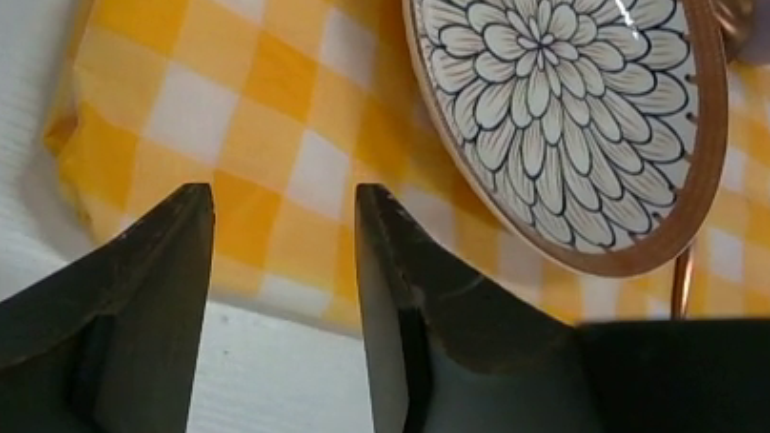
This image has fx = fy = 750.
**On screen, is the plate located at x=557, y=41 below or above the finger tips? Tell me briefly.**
The plate located at x=557, y=41 appears above the finger tips in the photo.

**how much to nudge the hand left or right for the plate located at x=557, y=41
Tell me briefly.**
It comes to 0.114 metres to the right.

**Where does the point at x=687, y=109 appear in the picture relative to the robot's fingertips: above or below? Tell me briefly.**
The point at x=687, y=109 appears above the robot's fingertips in the picture.

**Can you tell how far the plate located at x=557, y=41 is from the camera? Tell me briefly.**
Roughly 0.343 metres from the viewpoint.

